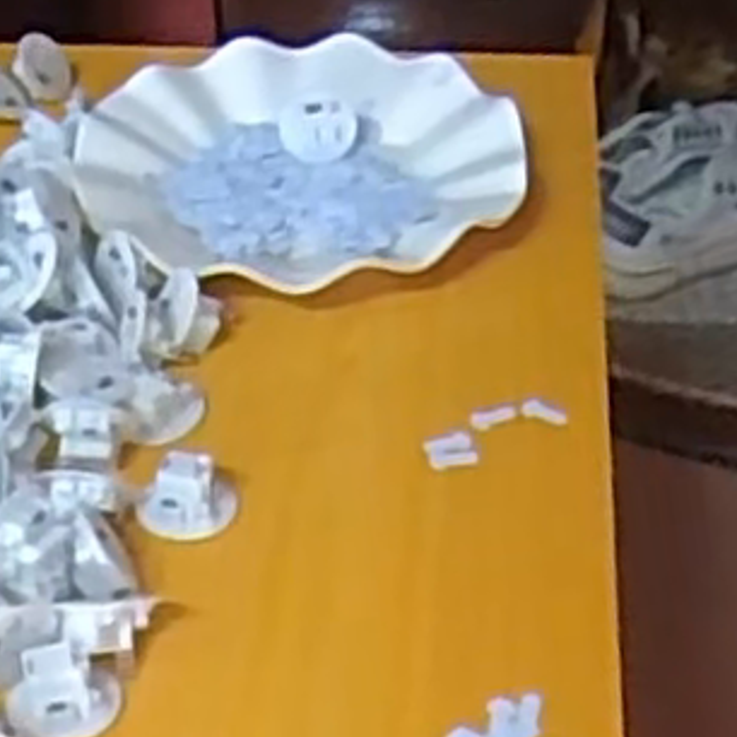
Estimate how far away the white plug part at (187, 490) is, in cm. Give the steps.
Endpoints: (137, 503), (238, 503)
Actual size ≈ 3.3 cm
Apparent size = 238 - 137 = 101 px
Focal length ≈ 1620 px
Distance = focal length × actual size / apparent size = 1620 × 3.3 / 101 = 52.9 cm
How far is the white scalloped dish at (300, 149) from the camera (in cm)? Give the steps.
Endpoints: (71, 180), (529, 154)
Actual size ≈ 19.2 cm
Apparent size = √((529 - 71)² + (180 - 154)²) = 459 px
Distance = focal length × actual size / apparent size = 1620 × 19.2 / 459 = 67.8 cm
